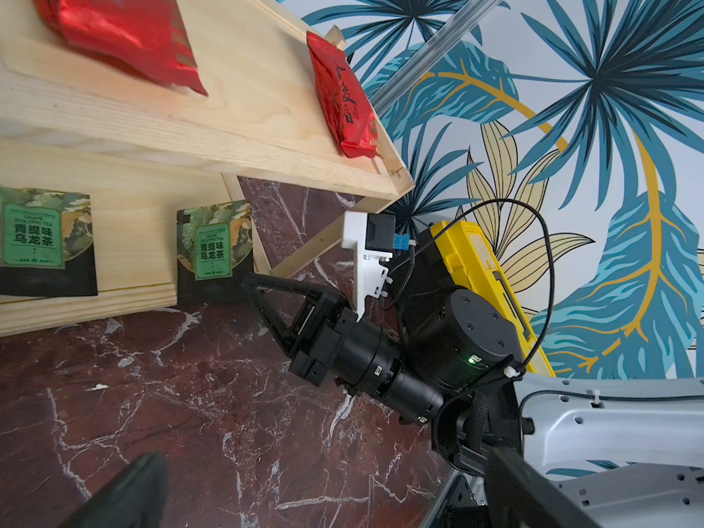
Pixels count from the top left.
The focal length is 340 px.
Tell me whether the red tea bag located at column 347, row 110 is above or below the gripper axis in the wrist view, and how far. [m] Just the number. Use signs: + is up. 0.076
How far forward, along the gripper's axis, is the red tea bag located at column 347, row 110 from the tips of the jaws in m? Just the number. 0.233
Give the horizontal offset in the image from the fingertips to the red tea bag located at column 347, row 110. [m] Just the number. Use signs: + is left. -0.018
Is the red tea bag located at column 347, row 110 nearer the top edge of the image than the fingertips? yes
